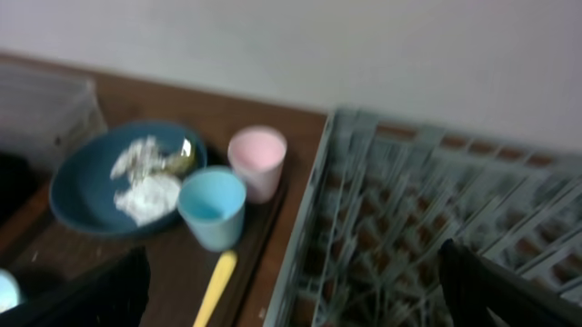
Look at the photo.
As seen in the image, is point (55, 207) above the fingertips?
Yep.

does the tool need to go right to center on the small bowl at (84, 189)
Nope

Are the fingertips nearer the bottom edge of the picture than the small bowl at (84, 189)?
Yep.

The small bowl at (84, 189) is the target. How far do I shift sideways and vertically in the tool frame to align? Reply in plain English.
To center the small bowl at (84, 189) on the tool axis, the gripper moves 293 mm left and 138 mm down.

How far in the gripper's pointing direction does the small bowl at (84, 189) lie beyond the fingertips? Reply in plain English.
The small bowl at (84, 189) lies ahead of the gripper tips, along the gripper axis, by 290 mm.

